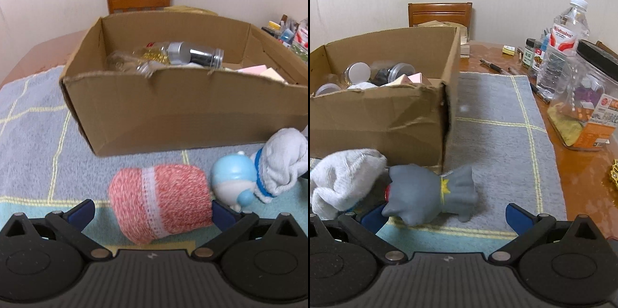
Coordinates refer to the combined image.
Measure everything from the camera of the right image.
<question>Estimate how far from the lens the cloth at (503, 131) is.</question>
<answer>23.6 cm</answer>
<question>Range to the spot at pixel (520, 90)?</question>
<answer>31.8 cm</answer>
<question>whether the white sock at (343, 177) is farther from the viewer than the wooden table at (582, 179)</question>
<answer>no</answer>
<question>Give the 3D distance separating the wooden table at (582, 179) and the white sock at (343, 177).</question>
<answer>26.3 cm</answer>
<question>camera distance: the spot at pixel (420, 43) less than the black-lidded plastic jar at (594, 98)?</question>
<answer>no</answer>
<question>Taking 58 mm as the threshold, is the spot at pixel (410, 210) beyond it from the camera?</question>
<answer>yes</answer>
